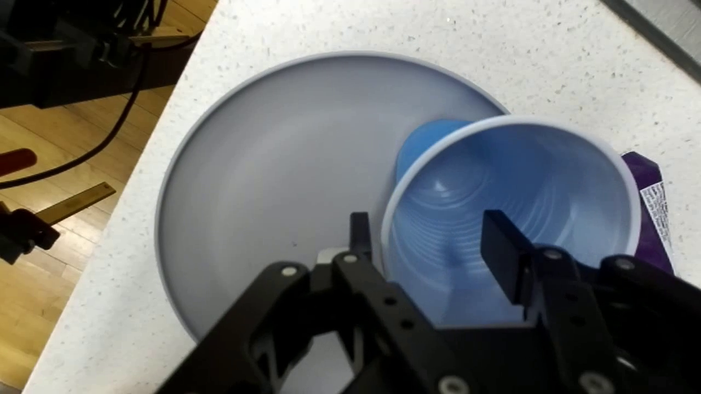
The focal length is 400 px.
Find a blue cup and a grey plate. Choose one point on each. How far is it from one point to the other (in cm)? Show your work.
Blue cup: pixel (456, 160), depth ~ 23.5 cm
Grey plate: pixel (283, 162), depth ~ 25.6 cm
Offset across the image ~ 10.6 cm
Depth offset = 25.6 - 23.5 = 2.1 cm
Straight-line distance = sqrt(offset across the image**2 + depth offset**2) = sqrt(10.6**2 + 2.1**2) = 10.8 cm
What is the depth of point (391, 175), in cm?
25.9
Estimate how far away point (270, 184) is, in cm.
26.0
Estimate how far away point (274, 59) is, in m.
0.239
